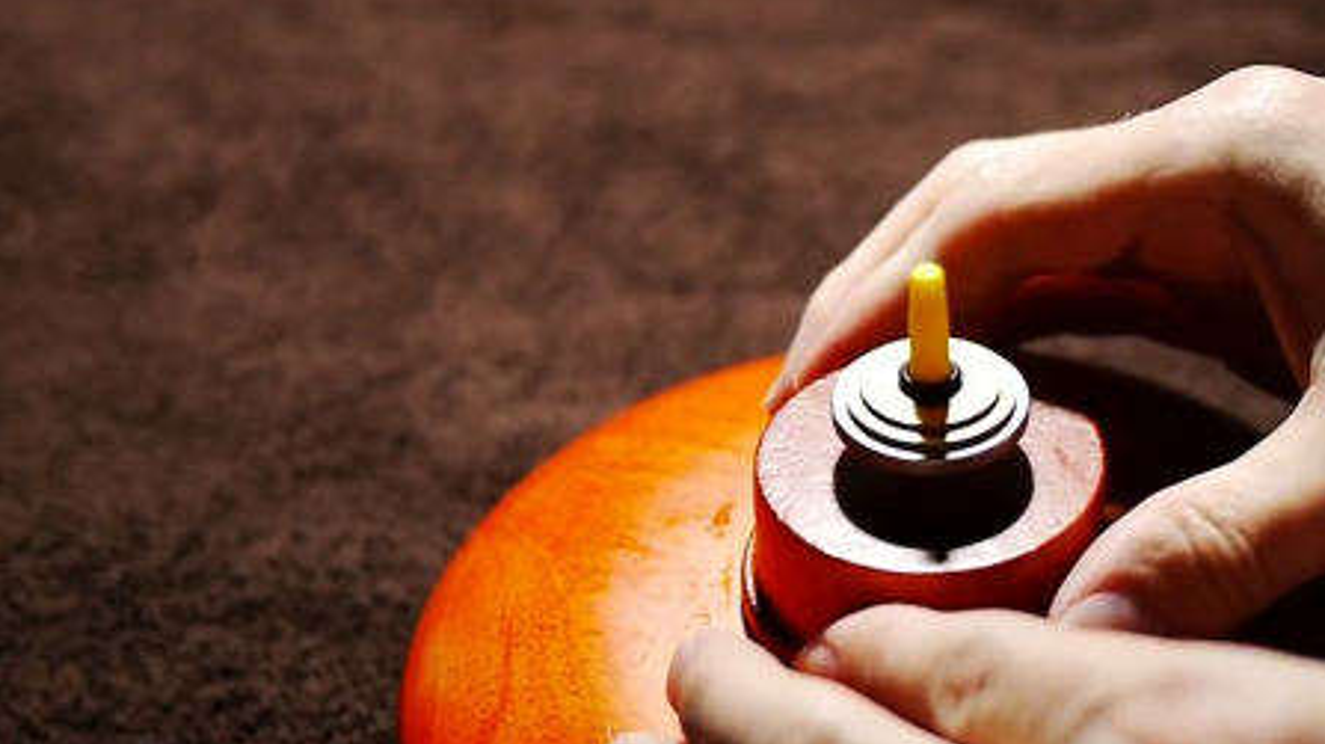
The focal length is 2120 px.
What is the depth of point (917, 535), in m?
0.349
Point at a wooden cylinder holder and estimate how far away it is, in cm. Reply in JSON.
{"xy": [917, 496], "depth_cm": 35.2}
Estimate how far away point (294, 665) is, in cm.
51.1
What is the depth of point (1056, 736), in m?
0.302
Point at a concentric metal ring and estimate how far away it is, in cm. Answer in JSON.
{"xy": [932, 422], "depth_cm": 34.8}
